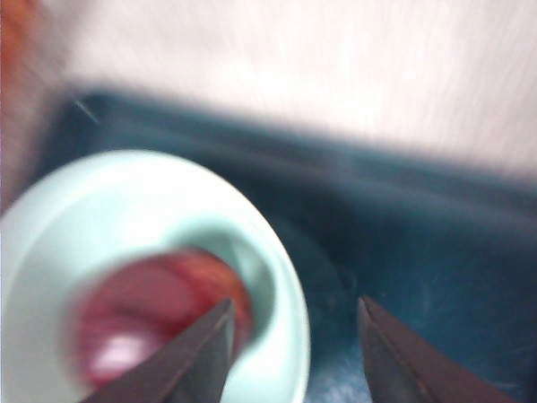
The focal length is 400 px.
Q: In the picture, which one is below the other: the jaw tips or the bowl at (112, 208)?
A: the jaw tips
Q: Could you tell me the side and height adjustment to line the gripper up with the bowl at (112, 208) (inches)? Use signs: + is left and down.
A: 2.9, -0.6
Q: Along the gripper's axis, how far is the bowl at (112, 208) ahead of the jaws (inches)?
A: 2.0
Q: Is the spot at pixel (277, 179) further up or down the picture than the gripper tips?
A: up
